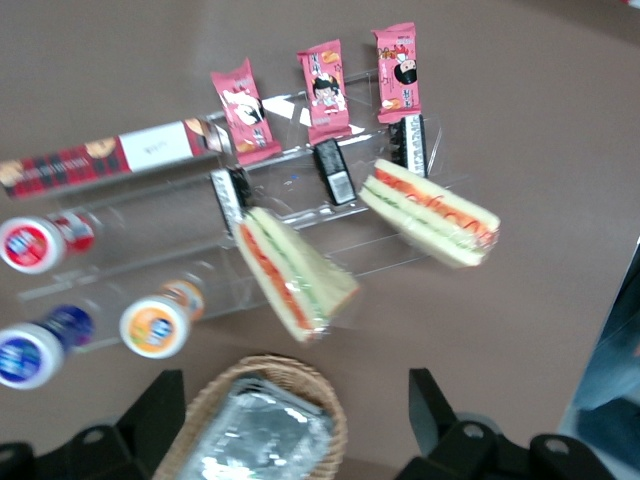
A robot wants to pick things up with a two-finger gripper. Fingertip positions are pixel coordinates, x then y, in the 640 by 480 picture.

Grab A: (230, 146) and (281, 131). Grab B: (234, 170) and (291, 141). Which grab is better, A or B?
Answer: A

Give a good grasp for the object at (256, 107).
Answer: [[222, 125], [272, 107]]

